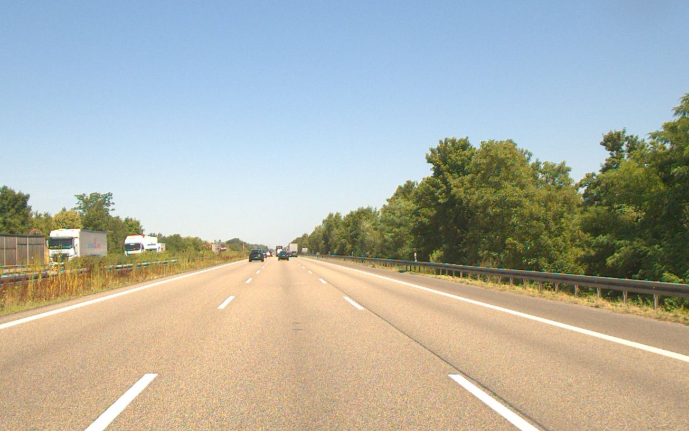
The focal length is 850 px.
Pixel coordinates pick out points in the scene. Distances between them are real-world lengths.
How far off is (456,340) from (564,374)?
4.00 meters

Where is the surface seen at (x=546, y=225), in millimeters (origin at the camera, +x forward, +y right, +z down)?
(45601, 10661, 523)

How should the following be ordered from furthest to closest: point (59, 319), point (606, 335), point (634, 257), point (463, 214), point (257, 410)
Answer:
point (463, 214) > point (634, 257) > point (59, 319) > point (606, 335) > point (257, 410)

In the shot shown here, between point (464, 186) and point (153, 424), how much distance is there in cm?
5347

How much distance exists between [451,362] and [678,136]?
20489 millimetres

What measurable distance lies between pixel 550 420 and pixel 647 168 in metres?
25.3

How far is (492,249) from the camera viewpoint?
52527 millimetres

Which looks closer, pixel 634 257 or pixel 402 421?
pixel 402 421

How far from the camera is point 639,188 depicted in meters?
33.6

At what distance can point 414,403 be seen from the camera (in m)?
8.56

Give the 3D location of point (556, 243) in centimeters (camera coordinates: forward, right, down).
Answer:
(4494, 1099, 138)

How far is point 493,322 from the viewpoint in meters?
18.7

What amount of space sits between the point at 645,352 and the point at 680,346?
47.0 inches

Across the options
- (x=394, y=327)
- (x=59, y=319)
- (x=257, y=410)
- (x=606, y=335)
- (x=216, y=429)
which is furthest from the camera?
(x=59, y=319)

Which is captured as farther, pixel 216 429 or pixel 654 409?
pixel 654 409

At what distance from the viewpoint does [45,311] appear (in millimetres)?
20814

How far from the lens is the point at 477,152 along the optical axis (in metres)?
53.0

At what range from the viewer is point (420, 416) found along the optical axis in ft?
25.9

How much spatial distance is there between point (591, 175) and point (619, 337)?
2429 centimetres

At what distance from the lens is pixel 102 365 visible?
11042mm

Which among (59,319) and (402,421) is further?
(59,319)

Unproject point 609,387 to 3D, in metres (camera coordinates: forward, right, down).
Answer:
(9.77, 3.00, 1.86)

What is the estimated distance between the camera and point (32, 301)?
894 inches
